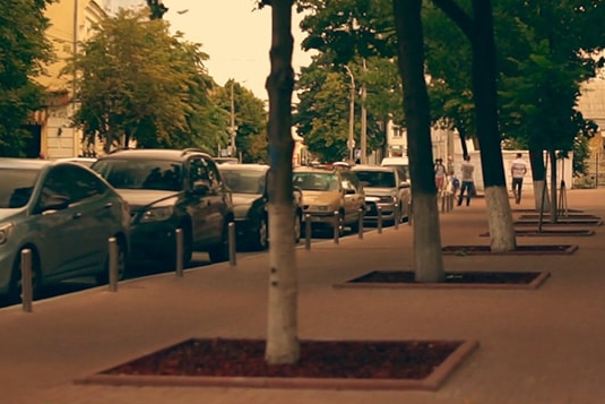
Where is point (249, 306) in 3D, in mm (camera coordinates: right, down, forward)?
(-573, 1121, 16256)

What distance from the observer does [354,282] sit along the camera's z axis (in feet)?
61.9

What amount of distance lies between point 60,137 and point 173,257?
5690cm

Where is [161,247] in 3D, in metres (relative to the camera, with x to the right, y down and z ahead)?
(-2.04, 0.65, 21.71)

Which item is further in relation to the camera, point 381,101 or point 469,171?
point 381,101

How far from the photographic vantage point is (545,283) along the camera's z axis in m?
19.0

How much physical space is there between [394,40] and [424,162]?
20.6 ft

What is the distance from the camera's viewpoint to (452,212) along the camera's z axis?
161 feet

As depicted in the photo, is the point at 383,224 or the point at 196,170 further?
the point at 383,224

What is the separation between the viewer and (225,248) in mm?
24596

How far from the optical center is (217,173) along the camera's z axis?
2480 centimetres

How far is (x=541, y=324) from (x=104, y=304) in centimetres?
496

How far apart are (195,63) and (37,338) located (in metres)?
57.1

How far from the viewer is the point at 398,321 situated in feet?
47.1

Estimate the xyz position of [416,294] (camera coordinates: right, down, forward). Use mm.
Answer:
(1317, 1070, 17413)

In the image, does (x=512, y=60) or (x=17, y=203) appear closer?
(x=17, y=203)

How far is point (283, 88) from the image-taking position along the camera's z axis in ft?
36.1

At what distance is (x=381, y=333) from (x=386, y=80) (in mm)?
44299

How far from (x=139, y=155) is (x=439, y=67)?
47.6ft

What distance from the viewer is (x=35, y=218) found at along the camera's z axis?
16709mm

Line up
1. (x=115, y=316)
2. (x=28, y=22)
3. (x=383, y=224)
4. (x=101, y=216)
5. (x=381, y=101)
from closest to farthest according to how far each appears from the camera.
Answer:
(x=115, y=316), (x=101, y=216), (x=383, y=224), (x=28, y=22), (x=381, y=101)

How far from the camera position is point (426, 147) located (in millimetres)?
18721

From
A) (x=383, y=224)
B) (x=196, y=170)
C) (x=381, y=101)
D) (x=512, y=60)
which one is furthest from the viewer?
(x=381, y=101)
